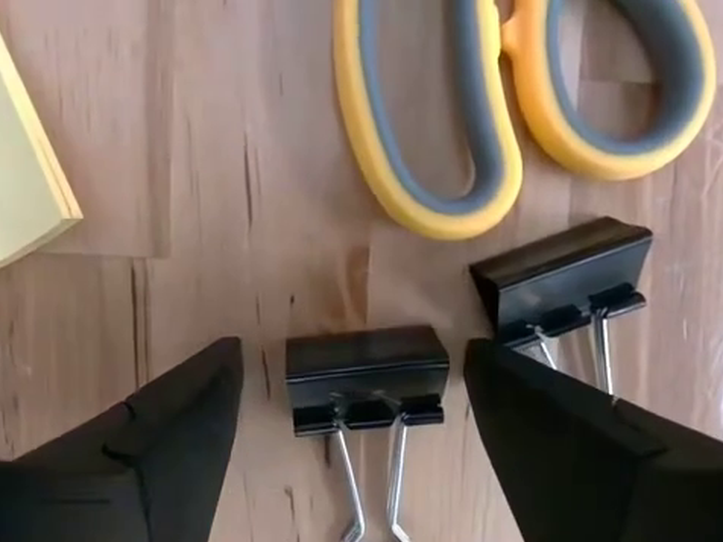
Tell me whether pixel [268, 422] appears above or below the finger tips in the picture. below
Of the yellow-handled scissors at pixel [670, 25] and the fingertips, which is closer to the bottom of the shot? the fingertips
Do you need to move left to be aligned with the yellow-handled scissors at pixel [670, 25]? no
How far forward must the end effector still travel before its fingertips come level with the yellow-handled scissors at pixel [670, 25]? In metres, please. approx. 0.015 m
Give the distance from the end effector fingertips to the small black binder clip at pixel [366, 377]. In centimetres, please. approx. 1.1 cm
